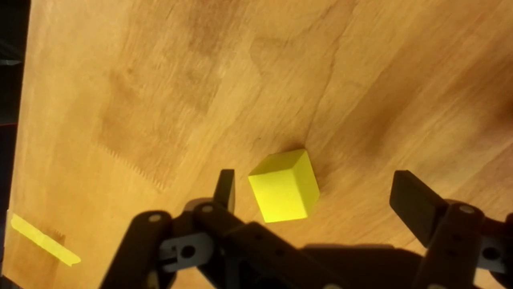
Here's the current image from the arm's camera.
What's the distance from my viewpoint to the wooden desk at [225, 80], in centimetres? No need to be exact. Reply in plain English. The depth of the wooden desk at [225, 80] is 19cm.
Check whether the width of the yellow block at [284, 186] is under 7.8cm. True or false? true
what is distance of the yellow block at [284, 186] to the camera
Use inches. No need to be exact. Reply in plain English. The yellow block at [284, 186] is at a depth of 7in.
